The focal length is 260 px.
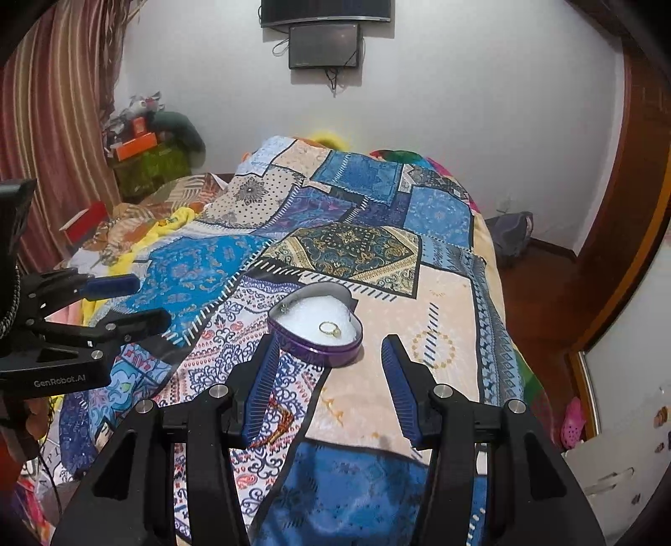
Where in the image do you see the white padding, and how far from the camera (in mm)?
(313,317), 282 mm

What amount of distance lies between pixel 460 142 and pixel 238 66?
143.9 cm

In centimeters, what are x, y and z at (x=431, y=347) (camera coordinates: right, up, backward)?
(12.1, -8.0, -27.6)

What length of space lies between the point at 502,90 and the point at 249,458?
1.786m

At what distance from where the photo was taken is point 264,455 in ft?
0.571

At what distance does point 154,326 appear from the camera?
143mm

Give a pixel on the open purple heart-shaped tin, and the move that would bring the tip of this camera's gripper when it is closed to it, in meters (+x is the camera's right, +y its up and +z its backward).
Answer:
(319,351), offset (-0.008, -0.034, -0.111)

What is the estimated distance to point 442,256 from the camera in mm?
401

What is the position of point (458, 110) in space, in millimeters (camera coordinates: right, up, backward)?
(745, 946, -1107)

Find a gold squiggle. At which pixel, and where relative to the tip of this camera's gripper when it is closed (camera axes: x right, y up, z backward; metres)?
(277,424), offset (-0.045, -0.093, -0.071)

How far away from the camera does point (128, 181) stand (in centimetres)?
129.6

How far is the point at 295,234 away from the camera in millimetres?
429

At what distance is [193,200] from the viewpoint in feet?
3.288

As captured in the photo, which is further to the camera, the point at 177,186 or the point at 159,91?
the point at 159,91

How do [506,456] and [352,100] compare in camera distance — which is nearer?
[506,456]

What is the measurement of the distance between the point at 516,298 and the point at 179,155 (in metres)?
2.314

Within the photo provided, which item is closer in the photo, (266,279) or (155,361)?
(155,361)

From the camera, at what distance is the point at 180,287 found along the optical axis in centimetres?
33.8

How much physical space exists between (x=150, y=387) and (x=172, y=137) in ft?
5.661

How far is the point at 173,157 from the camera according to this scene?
1.405 m
